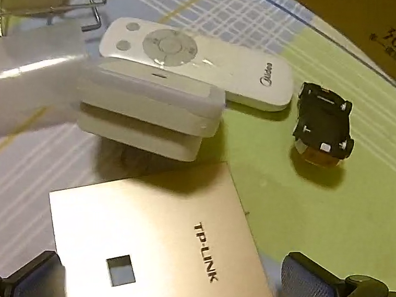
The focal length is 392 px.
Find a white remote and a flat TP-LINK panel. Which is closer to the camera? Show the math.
White remote: pixel (200, 59), depth ≈ 21.5 cm
Flat TP-LINK panel: pixel (163, 266), depth ≈ 16.1 cm
Compare the depths: 16.1 < 21.5
Answer: flat TP-LINK panel
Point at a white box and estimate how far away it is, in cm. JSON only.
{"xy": [152, 111], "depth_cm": 14.9}
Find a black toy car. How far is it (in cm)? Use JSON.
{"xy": [322, 125], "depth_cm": 19.4}
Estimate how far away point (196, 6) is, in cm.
26.1
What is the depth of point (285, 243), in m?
0.18
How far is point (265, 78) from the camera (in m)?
0.21
